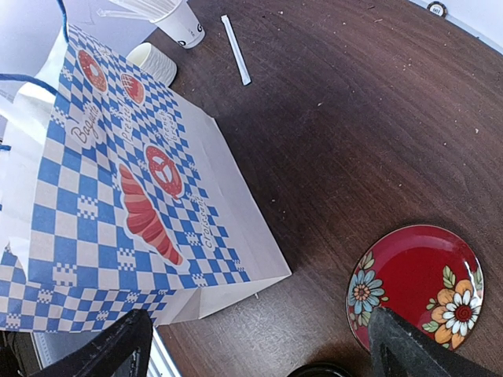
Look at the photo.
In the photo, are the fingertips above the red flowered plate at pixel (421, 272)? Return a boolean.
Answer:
False.
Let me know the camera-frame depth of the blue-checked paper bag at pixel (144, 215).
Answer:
Maybe 15.6 centimeters.
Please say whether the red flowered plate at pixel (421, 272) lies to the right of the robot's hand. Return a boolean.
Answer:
True
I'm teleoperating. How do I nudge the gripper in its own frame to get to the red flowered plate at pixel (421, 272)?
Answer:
It's 17.9 centimeters to the right, 9.6 centimeters down and 12.2 centimeters forward.
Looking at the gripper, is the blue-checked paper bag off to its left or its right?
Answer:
Left, as far as I can tell.
